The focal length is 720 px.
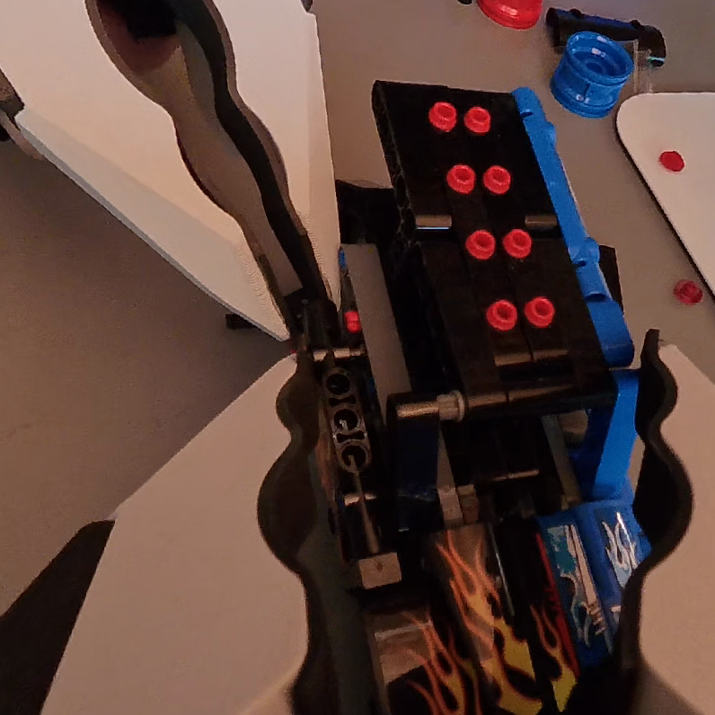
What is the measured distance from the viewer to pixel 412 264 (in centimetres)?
15.1

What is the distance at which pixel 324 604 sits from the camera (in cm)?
18.7

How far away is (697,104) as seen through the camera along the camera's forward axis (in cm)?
33.3

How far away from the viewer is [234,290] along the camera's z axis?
16.6cm

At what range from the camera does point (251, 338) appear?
0.229m

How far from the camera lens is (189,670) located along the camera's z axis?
0.072m

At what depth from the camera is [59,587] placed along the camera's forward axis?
0.084 m
